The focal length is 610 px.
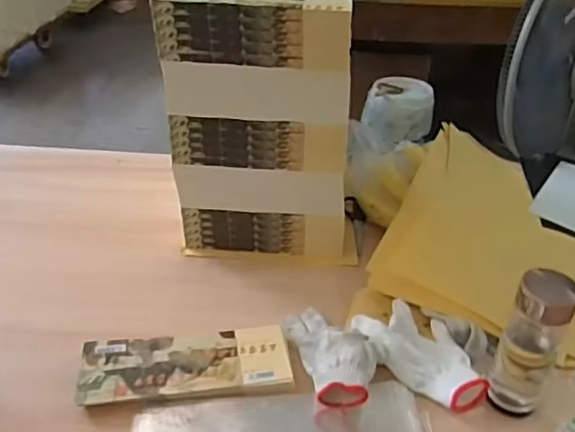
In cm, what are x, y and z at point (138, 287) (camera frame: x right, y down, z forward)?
(-23.6, 11.3, 96.3)

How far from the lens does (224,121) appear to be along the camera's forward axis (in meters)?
0.88

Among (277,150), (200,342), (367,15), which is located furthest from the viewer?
(367,15)

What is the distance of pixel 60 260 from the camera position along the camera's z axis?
1.05m

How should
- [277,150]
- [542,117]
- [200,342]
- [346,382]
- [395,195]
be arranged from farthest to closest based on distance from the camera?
[542,117] → [395,195] → [277,150] → [200,342] → [346,382]

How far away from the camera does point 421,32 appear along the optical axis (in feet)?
7.83

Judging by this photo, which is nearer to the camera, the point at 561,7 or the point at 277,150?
the point at 277,150

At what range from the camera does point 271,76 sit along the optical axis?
0.84 metres

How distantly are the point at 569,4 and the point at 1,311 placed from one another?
1.15 meters

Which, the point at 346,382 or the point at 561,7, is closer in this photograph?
the point at 346,382

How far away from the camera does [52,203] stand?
118.0 centimetres

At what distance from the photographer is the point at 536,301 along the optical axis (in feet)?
2.22

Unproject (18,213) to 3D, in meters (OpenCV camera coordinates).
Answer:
(-0.517, -0.005, 1.168)

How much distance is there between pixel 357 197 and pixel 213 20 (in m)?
0.44

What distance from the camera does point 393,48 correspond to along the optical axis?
8.315 ft

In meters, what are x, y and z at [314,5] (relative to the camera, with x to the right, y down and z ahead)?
(0.034, -0.268, 0.774)

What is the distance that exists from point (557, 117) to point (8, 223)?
3.725 ft

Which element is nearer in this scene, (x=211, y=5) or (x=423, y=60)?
(x=211, y=5)

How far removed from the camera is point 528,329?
71.5 cm

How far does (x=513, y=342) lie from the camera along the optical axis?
0.72 metres

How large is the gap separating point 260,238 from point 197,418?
1.086ft

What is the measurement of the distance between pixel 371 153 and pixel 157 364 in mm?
586

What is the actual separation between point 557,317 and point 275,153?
43.7cm
